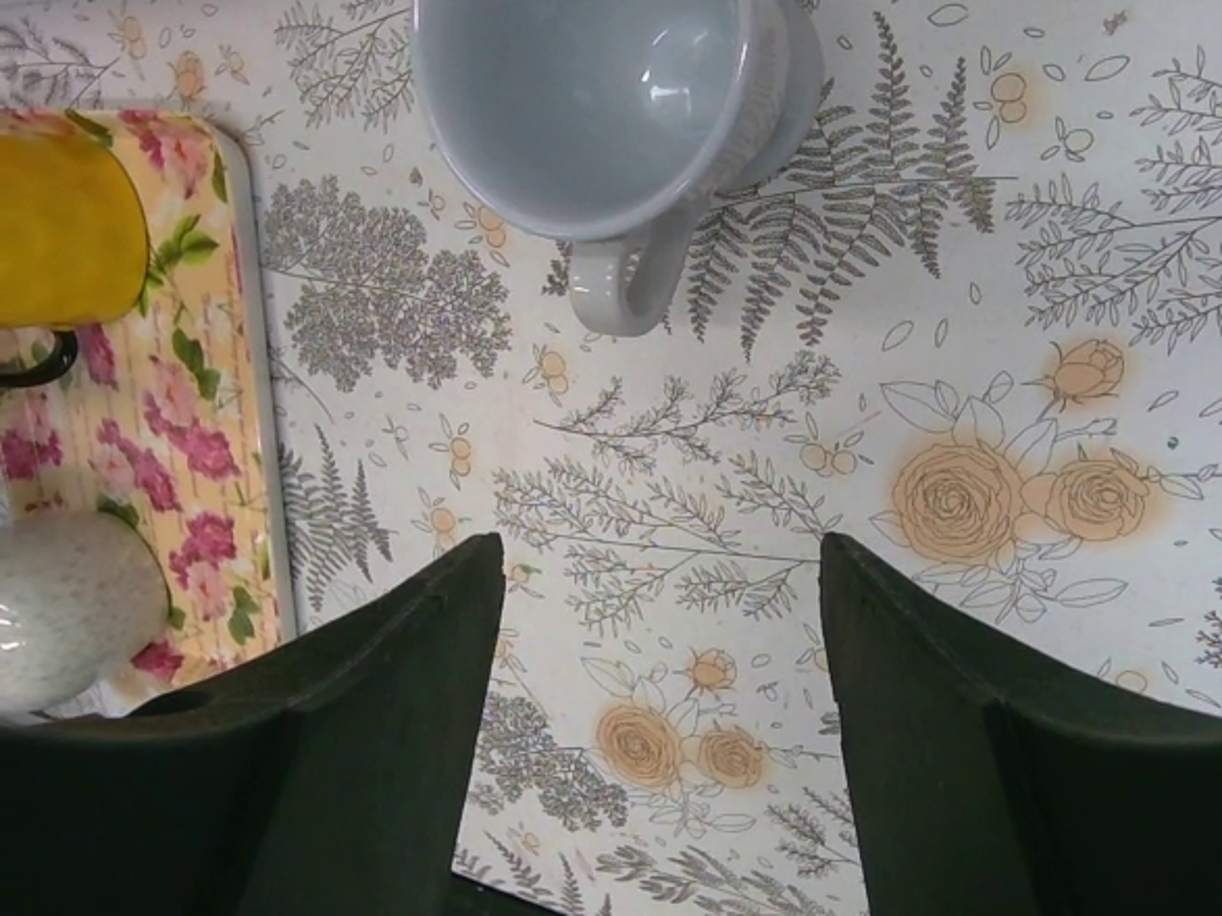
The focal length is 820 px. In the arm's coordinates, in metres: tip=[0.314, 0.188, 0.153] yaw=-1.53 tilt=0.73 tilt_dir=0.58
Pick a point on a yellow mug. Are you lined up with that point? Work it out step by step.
Yellow mug: pixel (71, 215)
Spot straight below the gripper: (841, 402)
Gap right in the picture: about -0.324 m
Gap up in the picture: about 0.063 m
Picture right, in the arm's axes = (cos(yaw), sin(yaw)) = (cos(-1.53), sin(-1.53)) = (0.041, -0.999)
Picture up, in the arm's axes = (-sin(yaw), cos(yaw)) = (0.999, 0.041)
Move = gap right * picture right + gap up * picture up = -0.324 * (0.041, -0.999) + 0.063 * (0.999, 0.041) = (0.050, 0.326) m
New position = tip + move = (0.314, 0.188) + (0.050, 0.326) = (0.364, 0.514) m
Distance to move = sqrt(0.050^2 + 0.326^2) = 0.330 m
Lined up (within 0.02 m)? 0.330 >= 0.02, so no
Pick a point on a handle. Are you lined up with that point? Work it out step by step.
Handle: pixel (53, 367)
Spot straight below the gripper: (841, 402)
Gap right in the picture: about -0.413 m
Gap up in the picture: about -0.013 m, after correcting for the viewing angle (in raw pixels, the point is above the landing spot)
Picture right, in the arm's axes = (cos(yaw), sin(yaw)) = (cos(-1.53), sin(-1.53)) = (0.041, -0.999)
Picture up, in the arm's axes = (-sin(yaw), cos(yaw)) = (0.999, 0.041)
Move = gap right * picture right + gap up * picture up = -0.413 * (0.041, -0.999) + (-0.013) * (0.999, 0.041) = (-0.030, 0.412) m
New position = tip + move = (0.314, 0.188) + (-0.030, 0.412) = (0.284, 0.600) m
Distance to move = sqrt((-0.030)^2 + 0.412^2) = 0.413 m
Lined up (within 0.02 m)? 0.413 >= 0.02, so no
